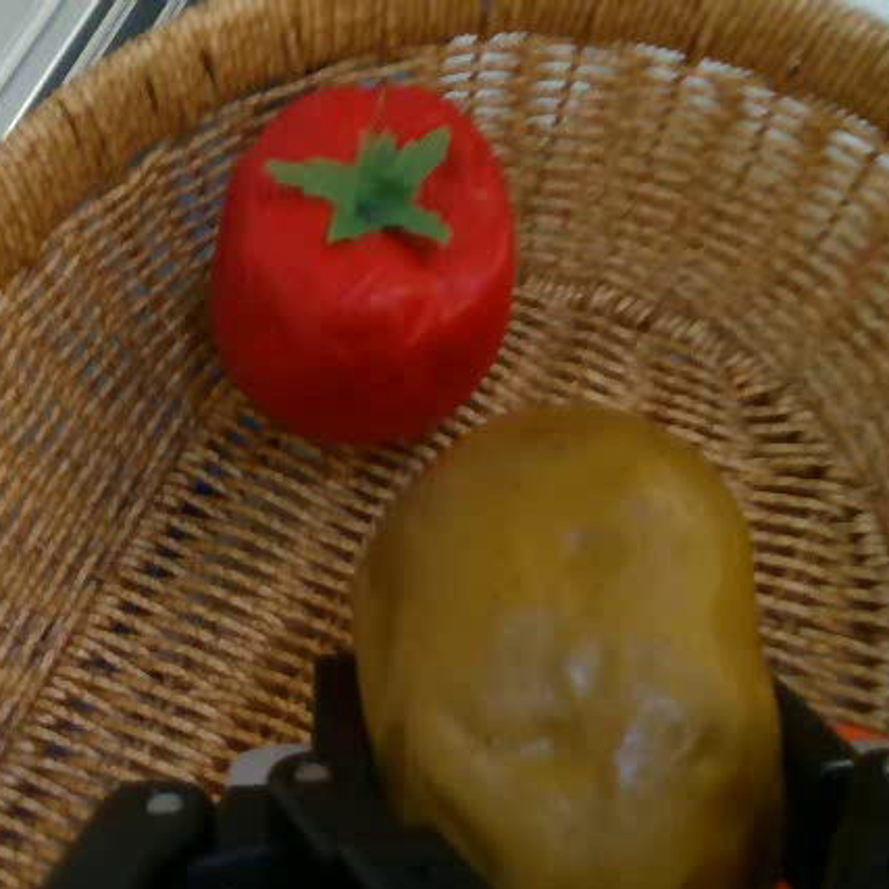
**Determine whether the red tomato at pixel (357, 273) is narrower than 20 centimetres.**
yes

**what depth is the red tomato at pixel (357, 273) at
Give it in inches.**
10.1 inches

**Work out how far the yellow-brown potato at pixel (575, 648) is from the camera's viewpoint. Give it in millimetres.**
141 millimetres

